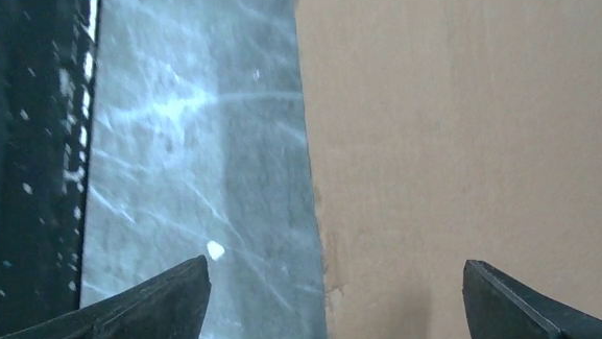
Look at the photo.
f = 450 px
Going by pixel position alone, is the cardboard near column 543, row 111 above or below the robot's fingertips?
above

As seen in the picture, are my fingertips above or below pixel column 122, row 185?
below

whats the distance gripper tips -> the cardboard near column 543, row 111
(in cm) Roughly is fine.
about 11 centimetres

